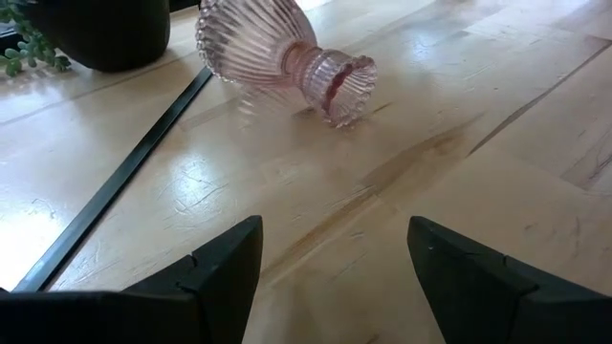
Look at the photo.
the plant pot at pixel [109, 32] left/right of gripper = left
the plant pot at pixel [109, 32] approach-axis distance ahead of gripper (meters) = 0.15
